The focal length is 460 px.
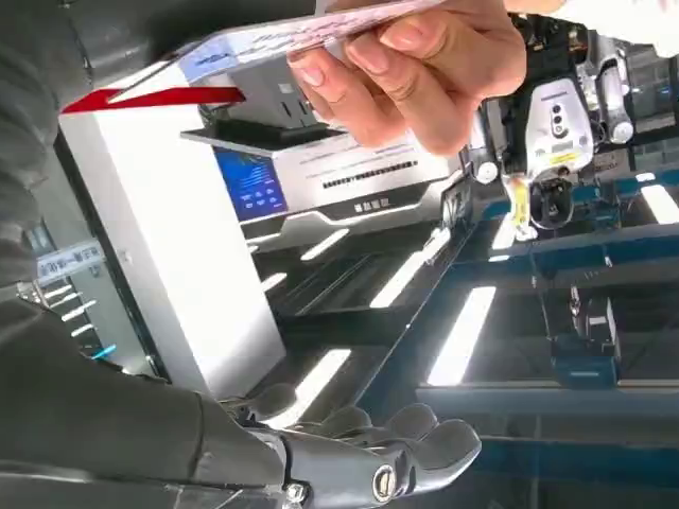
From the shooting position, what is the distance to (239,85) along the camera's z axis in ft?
4.255

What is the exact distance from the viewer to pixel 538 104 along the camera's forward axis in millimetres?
1721

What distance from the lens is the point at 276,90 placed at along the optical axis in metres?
1.287

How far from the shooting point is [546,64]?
1.762 metres

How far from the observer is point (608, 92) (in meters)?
1.836

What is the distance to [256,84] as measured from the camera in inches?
50.50

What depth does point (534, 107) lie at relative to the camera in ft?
5.655
